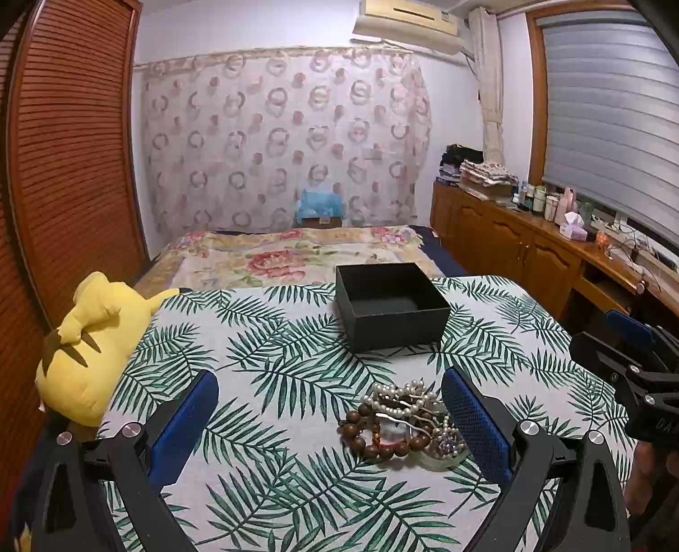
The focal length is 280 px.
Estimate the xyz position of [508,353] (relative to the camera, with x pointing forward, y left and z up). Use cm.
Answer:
(32.8, -23.9, -10.5)

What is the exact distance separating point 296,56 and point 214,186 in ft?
3.975

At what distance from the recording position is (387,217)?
2.269 m

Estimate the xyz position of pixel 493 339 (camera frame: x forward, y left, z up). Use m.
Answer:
(0.355, -0.228, -0.089)

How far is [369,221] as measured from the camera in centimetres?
227.1

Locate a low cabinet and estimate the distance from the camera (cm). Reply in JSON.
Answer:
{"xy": [535, 246], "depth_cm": 122.4}

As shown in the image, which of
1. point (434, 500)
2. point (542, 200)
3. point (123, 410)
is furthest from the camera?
point (542, 200)

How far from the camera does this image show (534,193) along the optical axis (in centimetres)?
150.1

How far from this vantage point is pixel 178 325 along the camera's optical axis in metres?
0.361

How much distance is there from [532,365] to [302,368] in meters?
0.312

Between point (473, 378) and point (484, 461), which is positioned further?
point (473, 378)

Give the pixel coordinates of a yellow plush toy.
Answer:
(92, 345)

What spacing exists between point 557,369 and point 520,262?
128.7cm

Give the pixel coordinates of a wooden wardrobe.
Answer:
(60, 166)

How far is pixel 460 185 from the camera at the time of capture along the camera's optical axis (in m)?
1.907

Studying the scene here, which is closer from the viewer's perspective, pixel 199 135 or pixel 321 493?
pixel 321 493

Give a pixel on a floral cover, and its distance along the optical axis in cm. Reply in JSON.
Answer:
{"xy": [294, 256], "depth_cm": 128.6}

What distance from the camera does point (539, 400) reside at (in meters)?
0.251

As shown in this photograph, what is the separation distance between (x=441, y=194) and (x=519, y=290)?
1.886 meters

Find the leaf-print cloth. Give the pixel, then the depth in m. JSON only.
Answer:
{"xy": [285, 345], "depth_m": 0.339}

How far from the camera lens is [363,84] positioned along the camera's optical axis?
1.782 m

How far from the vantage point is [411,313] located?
0.317 meters
